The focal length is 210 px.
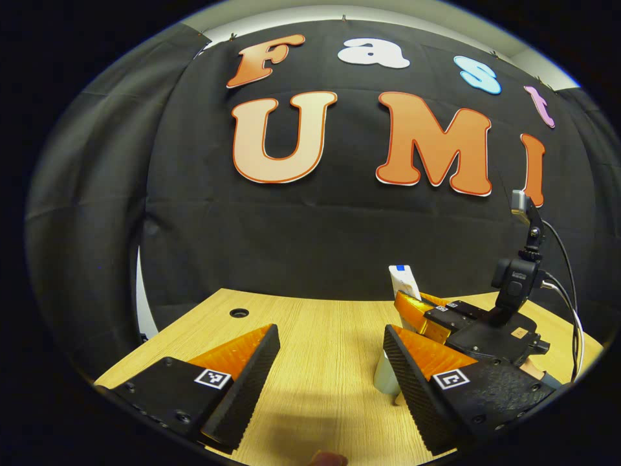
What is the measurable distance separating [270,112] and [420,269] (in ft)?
2.392

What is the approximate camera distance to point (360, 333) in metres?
0.449

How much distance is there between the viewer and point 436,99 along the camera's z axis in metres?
0.429

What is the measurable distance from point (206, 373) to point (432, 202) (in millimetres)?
631

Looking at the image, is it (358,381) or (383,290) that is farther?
(383,290)

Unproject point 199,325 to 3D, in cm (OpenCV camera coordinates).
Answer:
(-29.8, 27.0, 43.5)

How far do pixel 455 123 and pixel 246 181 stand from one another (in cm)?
68.5

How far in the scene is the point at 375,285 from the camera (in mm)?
611

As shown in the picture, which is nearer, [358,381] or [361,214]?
[358,381]

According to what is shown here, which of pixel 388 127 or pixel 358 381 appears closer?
pixel 358 381

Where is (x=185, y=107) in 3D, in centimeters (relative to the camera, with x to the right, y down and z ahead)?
(-46.9, -51.0, 50.9)

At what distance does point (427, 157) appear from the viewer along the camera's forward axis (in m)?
0.484

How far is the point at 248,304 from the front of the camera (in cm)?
59.6

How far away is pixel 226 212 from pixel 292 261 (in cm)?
27.2

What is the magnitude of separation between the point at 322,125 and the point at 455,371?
621 millimetres

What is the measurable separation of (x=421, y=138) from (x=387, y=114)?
0.125m

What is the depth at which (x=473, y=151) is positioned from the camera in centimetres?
44.8

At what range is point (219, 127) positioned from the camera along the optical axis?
1.827 feet

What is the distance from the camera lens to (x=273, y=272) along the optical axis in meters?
0.649

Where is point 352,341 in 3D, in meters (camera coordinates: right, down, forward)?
(0.092, 0.291, 0.419)

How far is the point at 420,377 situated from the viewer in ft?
0.216
